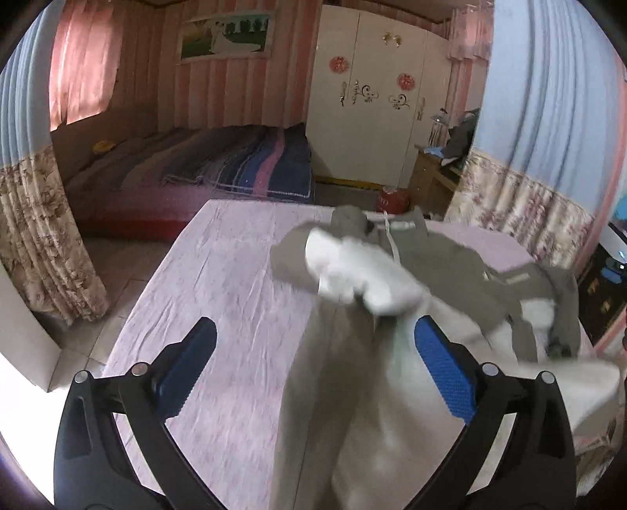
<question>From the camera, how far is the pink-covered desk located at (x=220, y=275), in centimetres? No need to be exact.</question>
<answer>38 centimetres</answer>
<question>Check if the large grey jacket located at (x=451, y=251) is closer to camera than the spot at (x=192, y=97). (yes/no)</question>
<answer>yes</answer>
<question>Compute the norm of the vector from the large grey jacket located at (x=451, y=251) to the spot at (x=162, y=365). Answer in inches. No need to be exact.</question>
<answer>20 inches</answer>
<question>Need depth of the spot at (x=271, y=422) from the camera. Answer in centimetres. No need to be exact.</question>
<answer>21 centimetres</answer>
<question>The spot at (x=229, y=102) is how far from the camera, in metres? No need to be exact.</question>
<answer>2.60 metres</answer>
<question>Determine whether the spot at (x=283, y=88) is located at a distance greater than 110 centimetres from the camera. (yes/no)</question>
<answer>yes</answer>
